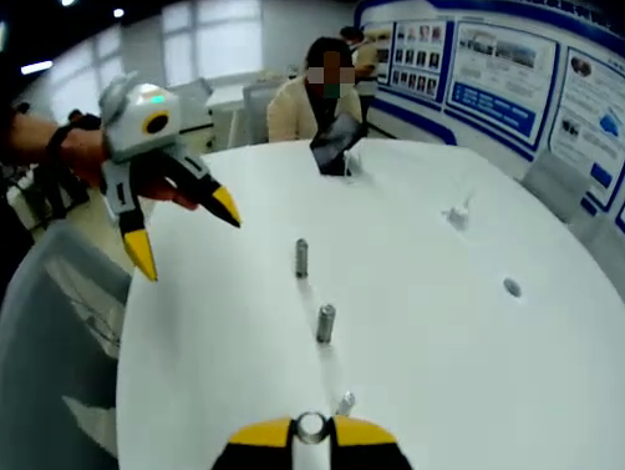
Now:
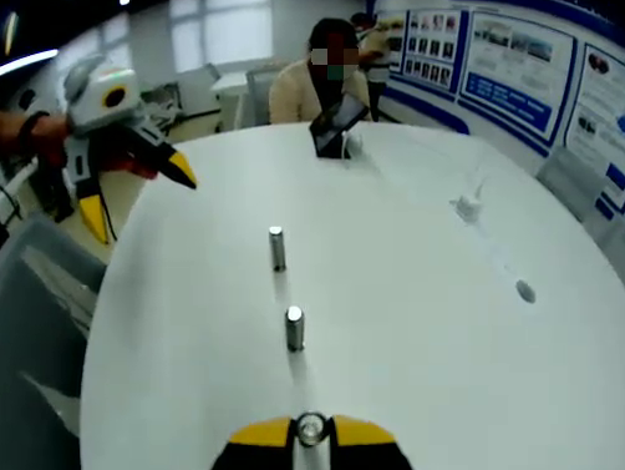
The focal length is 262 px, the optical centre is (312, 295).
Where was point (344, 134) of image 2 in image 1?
[346, 153]
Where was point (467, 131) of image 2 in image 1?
[454, 140]
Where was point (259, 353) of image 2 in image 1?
[292, 347]
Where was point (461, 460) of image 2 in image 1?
[469, 428]
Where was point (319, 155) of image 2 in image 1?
[322, 172]
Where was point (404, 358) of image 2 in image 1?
[413, 346]
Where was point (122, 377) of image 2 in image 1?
[160, 376]
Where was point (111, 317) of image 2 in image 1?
[142, 322]
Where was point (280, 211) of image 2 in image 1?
[294, 225]
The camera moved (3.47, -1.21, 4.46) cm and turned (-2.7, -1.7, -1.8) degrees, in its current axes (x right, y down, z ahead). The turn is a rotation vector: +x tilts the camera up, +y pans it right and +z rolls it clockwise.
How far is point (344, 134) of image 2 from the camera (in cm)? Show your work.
Match in image 1: (346, 153)
Lens distortion: too large to triangulate
Depth by eye ≈ 44.7 cm
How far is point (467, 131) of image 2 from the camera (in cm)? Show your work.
Match in image 1: (454, 140)
Lens distortion: too large to triangulate
Depth by eye ≈ 187.9 cm
